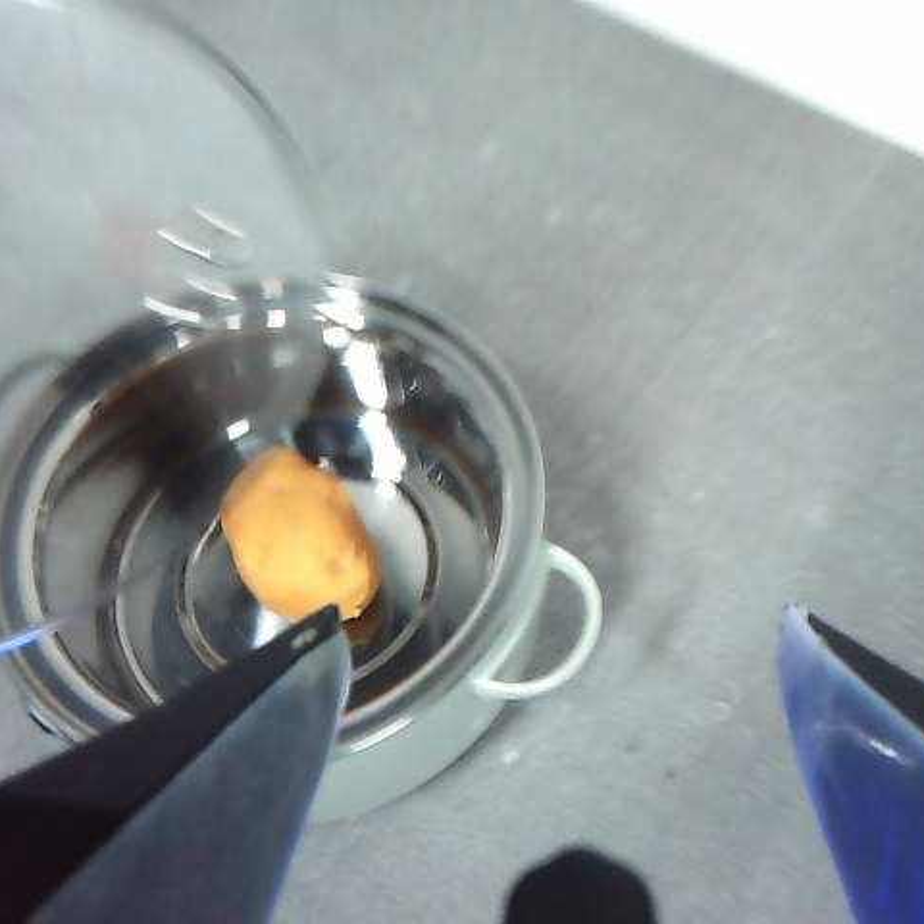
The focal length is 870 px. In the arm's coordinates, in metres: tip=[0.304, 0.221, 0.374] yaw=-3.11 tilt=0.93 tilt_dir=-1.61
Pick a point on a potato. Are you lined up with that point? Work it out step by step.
Potato: pixel (303, 538)
Spot straight below the gripper: (487, 884)
Offset right in the picture: about -0.096 m
Offset up in the picture: about 0.130 m
Picture right, in the arm's axes = (cos(yaw), sin(yaw)) = (cos(-3.11), sin(-3.11)) = (-1.000, -0.032)
Picture up, in the arm's axes = (-sin(yaw), cos(yaw)) = (0.032, -1.000)
Move = offset right * picture right + offset up * picture up = -0.096 * (-1.000, -0.032) + 0.130 * (0.032, -1.000) = (0.100, -0.127) m
Goal = tip + move = (0.304, 0.221) + (0.100, -0.127) = (0.404, 0.094) m
Distance to move = sqrt(0.100^2 + (-0.127)^2) = 0.162 m
Lined up (within 0.02 m)? 0.162 >= 0.02, so no
